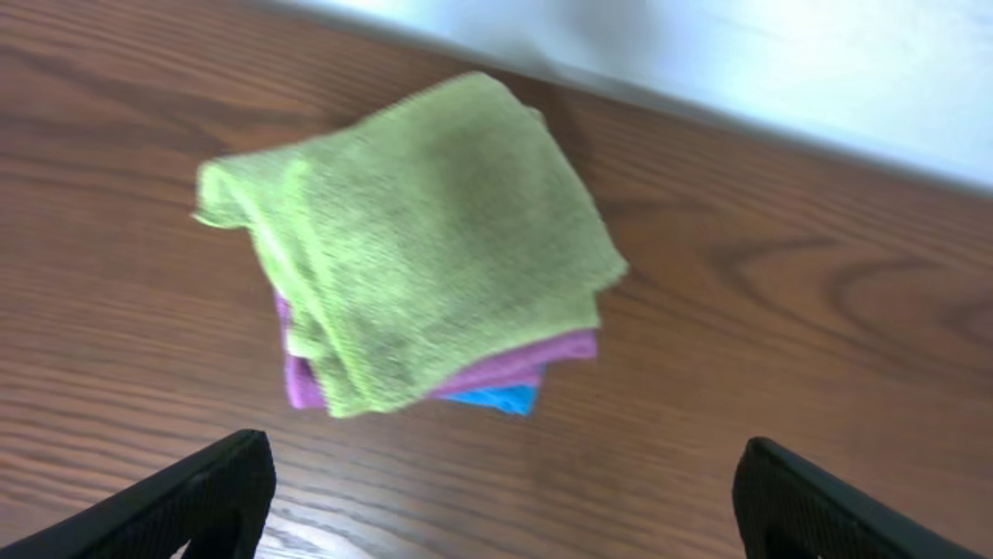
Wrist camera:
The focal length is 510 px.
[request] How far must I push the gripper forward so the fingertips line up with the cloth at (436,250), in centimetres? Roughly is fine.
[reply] ~14 cm
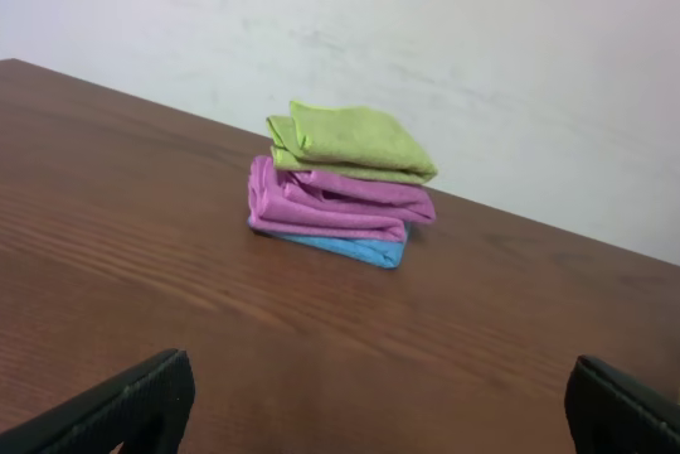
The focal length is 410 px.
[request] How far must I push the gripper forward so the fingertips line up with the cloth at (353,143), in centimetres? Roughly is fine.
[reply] ~31 cm
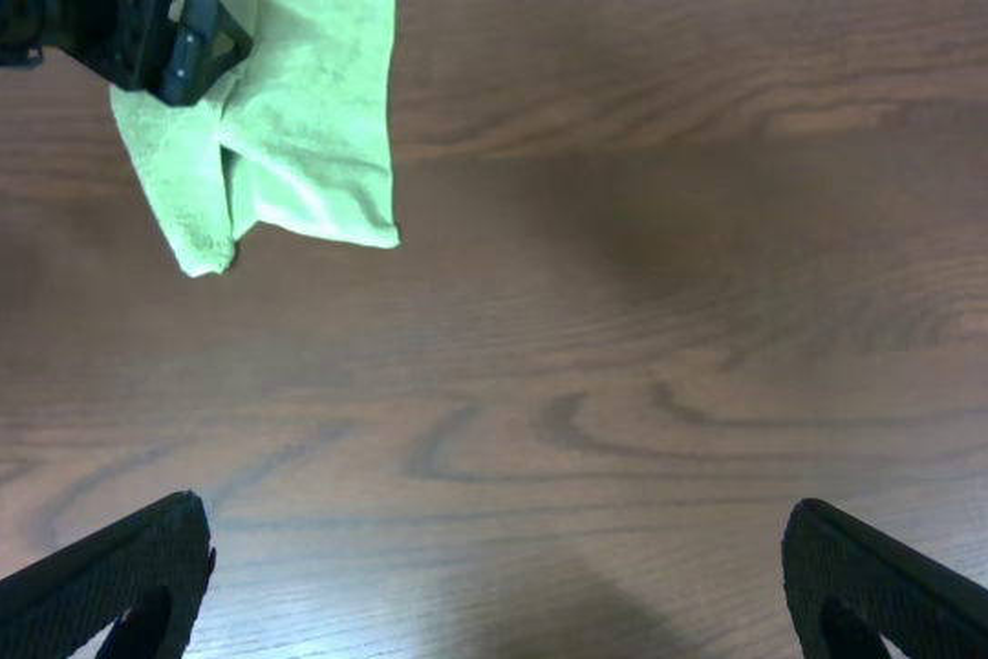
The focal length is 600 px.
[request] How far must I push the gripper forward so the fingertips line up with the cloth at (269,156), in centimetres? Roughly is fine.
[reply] ~35 cm
